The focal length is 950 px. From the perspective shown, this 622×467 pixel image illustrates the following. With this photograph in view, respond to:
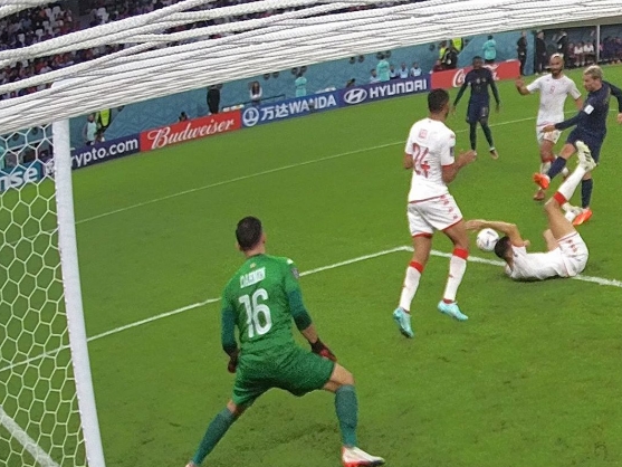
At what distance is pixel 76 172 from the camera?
2181cm

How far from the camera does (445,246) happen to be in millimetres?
10767

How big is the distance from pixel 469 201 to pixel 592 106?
112 inches

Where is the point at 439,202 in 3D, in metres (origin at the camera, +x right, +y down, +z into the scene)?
(1.05, -0.25, 7.77)

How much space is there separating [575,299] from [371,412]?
249cm

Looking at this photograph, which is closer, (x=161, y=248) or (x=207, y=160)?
(x=161, y=248)

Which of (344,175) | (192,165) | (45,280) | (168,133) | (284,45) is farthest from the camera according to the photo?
(168,133)

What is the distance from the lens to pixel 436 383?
22.3 feet

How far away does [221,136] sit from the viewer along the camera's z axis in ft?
77.0

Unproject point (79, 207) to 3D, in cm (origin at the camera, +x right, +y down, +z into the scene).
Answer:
(-415, -47, 1751)

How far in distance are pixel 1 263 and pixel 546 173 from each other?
308 inches

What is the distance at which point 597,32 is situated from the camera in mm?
28598

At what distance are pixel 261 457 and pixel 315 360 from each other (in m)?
1.01

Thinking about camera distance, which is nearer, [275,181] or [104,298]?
[104,298]

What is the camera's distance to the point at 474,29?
37.4 feet

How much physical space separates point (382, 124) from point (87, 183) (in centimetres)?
651

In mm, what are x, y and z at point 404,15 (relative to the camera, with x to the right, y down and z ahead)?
(678, -1578, 6858)

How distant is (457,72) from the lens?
26.3 m

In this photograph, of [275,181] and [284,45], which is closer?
[284,45]

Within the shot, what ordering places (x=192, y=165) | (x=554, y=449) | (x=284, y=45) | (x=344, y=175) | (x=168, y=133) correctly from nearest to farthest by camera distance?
(x=554, y=449)
(x=284, y=45)
(x=344, y=175)
(x=192, y=165)
(x=168, y=133)

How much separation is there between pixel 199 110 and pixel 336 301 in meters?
15.4

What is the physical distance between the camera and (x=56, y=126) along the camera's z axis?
19.1 feet

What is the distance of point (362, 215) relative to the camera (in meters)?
13.0
